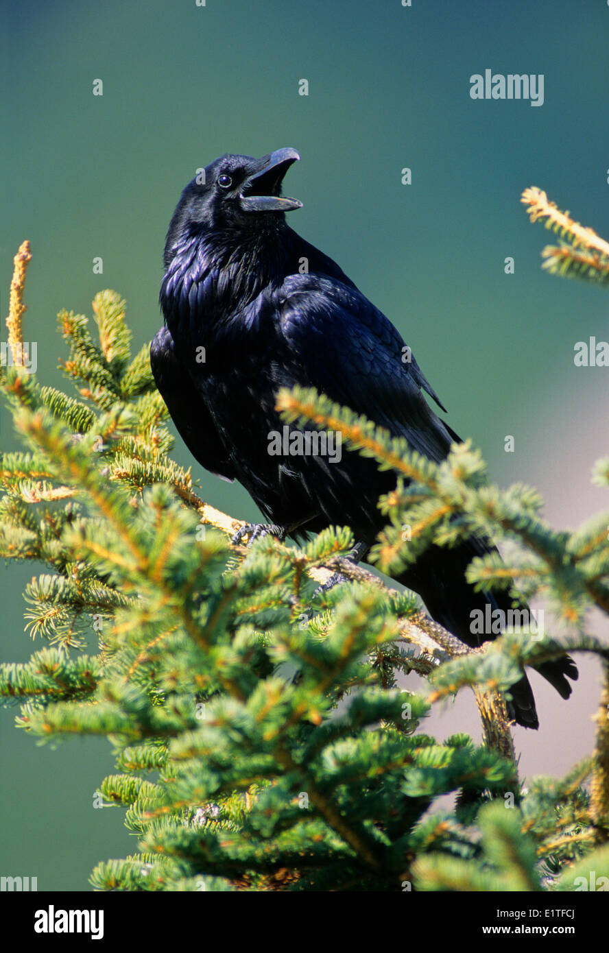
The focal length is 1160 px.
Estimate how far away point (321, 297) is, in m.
0.902
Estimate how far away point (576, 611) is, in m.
0.486
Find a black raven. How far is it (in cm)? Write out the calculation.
Pixel: (298, 339)
Opposite edges: (184, 192), (527, 725)
Apparent size = √((527 - 184)² + (725 - 192)²) = 634 px
Actual size ≈ 50.0 cm
Depth = focal length · actual size / apparent size = 1160 · 50.0 / 634 = 91.5 cm
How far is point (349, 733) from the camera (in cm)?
51.8
